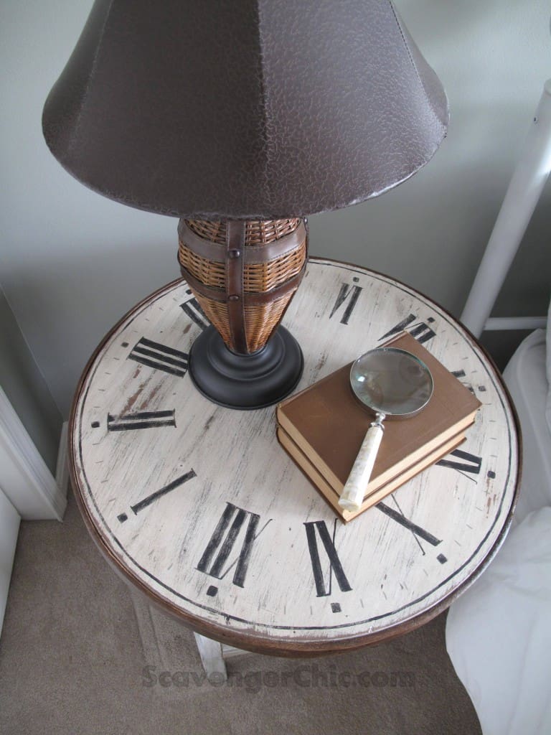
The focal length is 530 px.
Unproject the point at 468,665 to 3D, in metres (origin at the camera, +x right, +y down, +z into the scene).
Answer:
(0.25, 0.39, 0.69)

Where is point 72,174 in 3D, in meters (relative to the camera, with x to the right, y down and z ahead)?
(-0.14, -0.14, 0.38)

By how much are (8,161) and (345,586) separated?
0.70m

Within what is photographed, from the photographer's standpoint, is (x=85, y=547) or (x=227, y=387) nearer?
(x=227, y=387)

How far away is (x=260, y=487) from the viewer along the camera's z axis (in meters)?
0.61

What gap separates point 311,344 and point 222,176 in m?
0.43

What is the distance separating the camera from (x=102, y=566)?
1053 mm

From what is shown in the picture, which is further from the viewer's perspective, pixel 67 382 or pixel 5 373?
pixel 67 382

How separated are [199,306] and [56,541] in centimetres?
63

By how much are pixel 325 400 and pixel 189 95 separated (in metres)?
0.36

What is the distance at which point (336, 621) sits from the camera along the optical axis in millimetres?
515

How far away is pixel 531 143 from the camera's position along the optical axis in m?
0.69

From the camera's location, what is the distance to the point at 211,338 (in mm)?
704

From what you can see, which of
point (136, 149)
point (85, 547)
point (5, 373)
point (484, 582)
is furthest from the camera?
point (85, 547)

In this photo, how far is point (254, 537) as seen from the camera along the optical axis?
1.86 feet

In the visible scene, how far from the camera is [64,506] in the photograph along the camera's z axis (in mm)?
1115

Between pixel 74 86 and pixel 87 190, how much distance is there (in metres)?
0.45

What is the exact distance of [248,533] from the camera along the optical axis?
0.57 m

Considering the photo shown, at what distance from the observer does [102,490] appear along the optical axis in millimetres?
600

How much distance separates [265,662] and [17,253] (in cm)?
82

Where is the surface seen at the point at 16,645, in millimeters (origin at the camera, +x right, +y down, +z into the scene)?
(-470, 505, 967)

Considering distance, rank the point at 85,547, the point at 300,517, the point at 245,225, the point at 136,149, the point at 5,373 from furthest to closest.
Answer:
the point at 85,547, the point at 5,373, the point at 300,517, the point at 245,225, the point at 136,149

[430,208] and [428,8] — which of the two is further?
[430,208]
